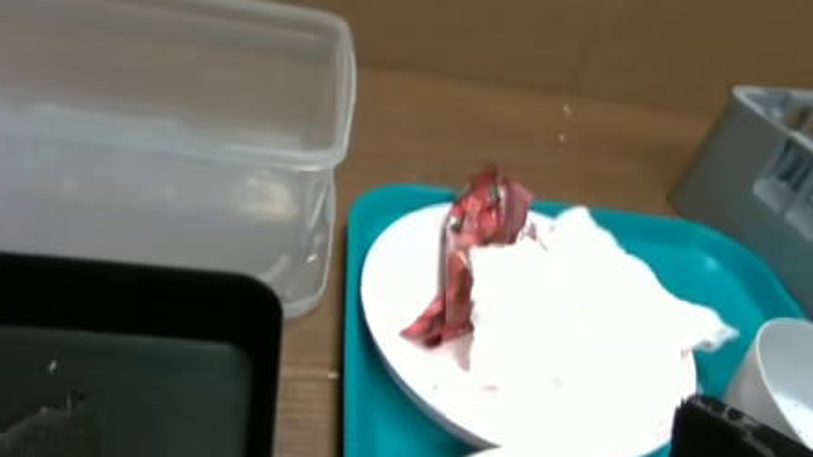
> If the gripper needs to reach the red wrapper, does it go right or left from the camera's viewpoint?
right
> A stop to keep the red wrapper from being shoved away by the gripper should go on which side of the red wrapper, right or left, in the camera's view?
right
